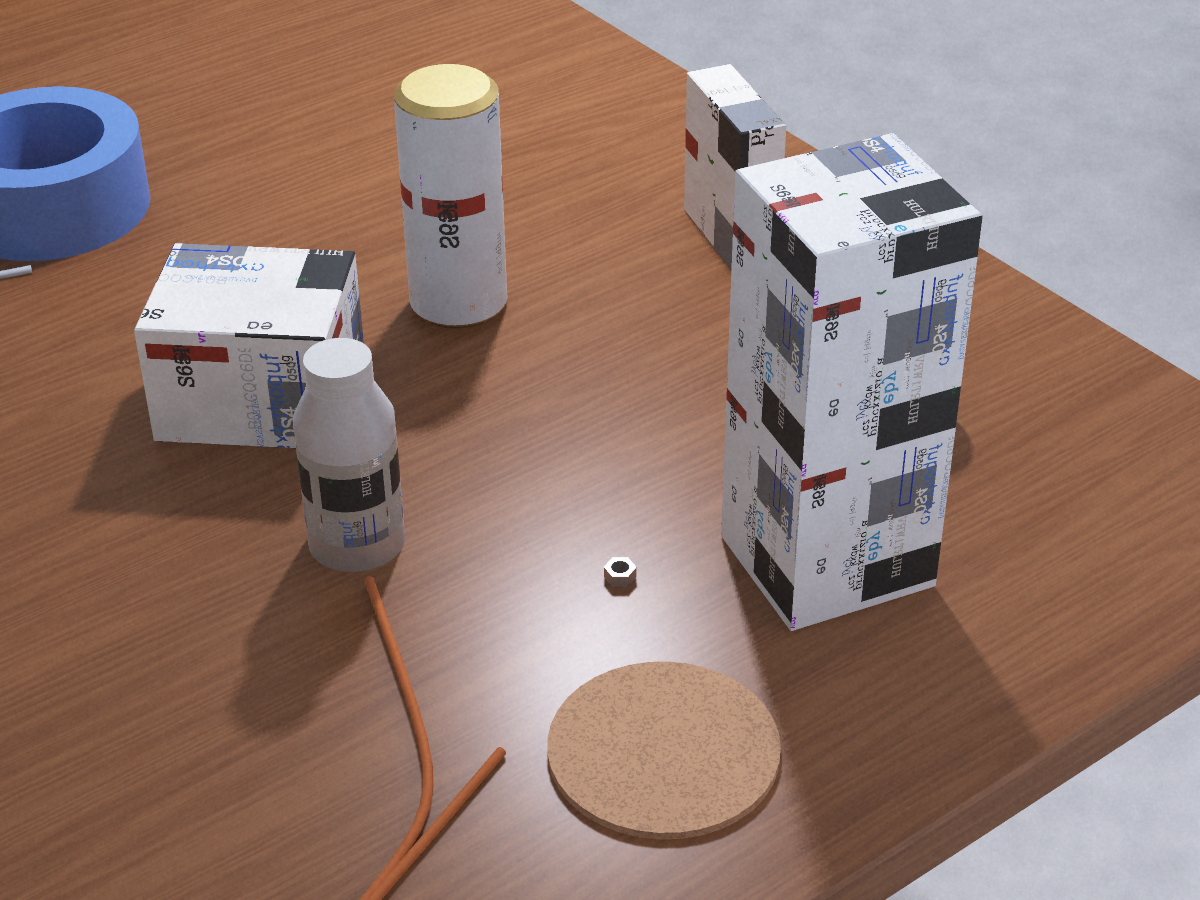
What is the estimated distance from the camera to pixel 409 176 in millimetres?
1055

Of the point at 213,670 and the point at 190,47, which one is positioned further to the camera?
the point at 190,47

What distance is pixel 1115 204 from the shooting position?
2462 millimetres

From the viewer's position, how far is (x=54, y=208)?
3.753 ft

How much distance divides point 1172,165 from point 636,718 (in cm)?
185.1

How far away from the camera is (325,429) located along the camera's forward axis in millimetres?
909

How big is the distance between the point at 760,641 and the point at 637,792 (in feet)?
0.35

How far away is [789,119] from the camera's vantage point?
262.6 centimetres

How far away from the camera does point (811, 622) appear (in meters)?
0.92

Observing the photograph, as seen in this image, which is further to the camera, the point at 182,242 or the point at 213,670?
the point at 182,242

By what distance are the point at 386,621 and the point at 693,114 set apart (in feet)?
1.24

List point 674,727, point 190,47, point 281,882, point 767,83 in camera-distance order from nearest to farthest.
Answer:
point 281,882, point 674,727, point 190,47, point 767,83

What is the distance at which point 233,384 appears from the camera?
100.5cm

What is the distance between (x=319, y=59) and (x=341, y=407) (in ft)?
1.66

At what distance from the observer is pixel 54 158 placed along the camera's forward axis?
1230 millimetres

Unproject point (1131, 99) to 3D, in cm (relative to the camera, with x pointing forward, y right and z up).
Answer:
(266.1, 68.5, 45.2)

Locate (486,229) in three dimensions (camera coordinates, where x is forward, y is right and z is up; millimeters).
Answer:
(1073, -59, 115)

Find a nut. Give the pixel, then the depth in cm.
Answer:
[620,567], 95.2 cm
